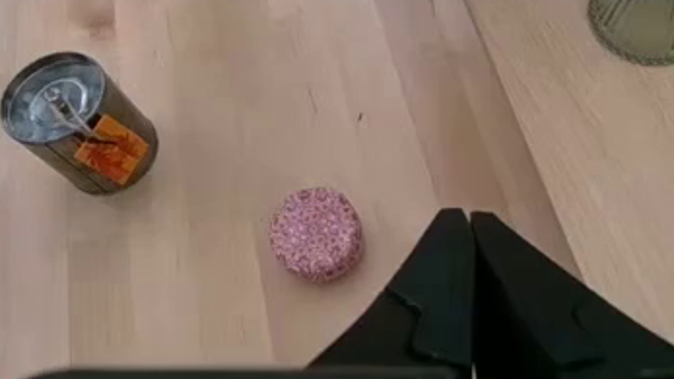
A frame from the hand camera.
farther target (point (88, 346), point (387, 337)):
Point (88, 346).
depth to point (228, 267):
482 millimetres.
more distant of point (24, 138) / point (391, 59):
Point (391, 59).
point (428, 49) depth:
528 millimetres.
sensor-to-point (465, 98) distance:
504 millimetres.
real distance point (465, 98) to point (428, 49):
58 millimetres.
